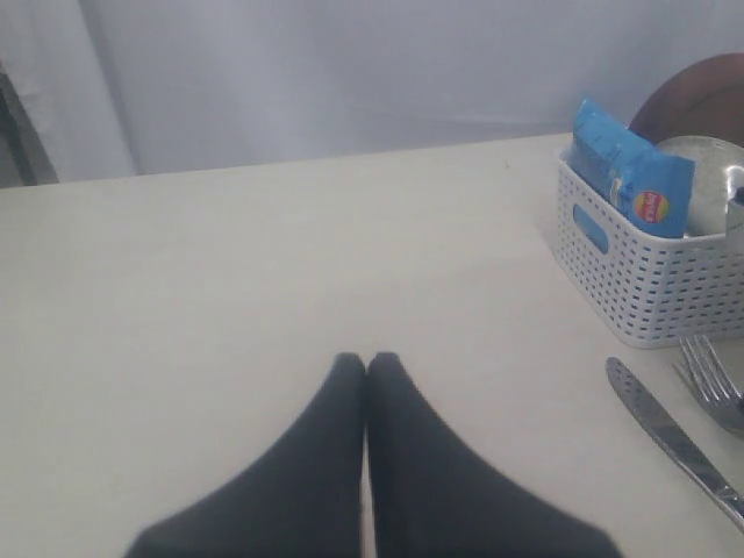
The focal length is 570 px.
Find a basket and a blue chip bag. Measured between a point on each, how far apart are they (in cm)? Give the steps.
Basket: at (657, 291), depth ≈ 33.9 cm
Blue chip bag: at (646, 183), depth ≈ 31.5 cm
Difference across the image ≈ 6.3 cm
Depth difference = 33.9 - 31.5 = 2.4 cm
Total distance = √(difference across the image² + depth difference²) = √(6.3² + 2.4²) = 6.7 cm
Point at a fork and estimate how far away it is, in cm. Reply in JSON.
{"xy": [703, 374], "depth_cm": 35.6}
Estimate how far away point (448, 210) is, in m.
0.55
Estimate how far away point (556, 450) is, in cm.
31.6
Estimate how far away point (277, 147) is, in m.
0.93
